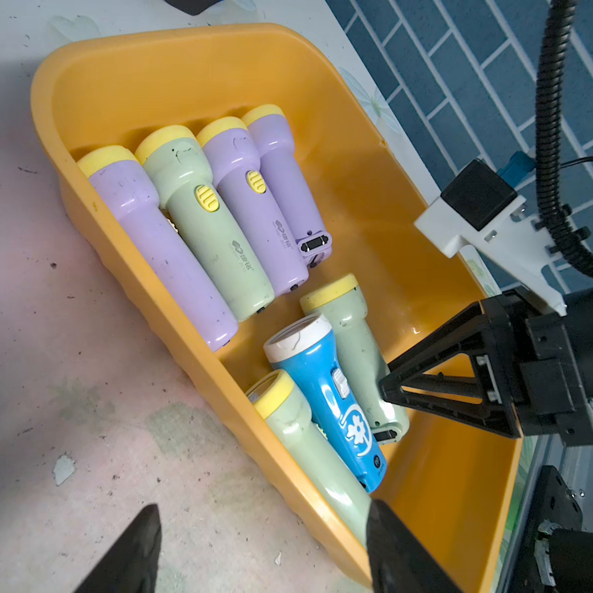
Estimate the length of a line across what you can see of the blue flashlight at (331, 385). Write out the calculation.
True span: about 10.8 cm
Edges: (288, 326), (383, 455)
Span in pixels = sqrt((383 - 288)^2 + (455 - 326)^2) = 160 px
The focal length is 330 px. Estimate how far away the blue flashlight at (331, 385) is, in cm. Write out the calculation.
Depth = focal length * true span / span in pixels = 330 * 10.8 / 160 = 22.3 cm
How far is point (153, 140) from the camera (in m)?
0.205
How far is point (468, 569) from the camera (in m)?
0.201
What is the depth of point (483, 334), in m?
0.191
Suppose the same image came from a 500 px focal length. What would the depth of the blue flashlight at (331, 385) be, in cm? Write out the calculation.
Depth = focal length * true span / span in pixels = 500 * 10.8 / 160 = 33.8 cm
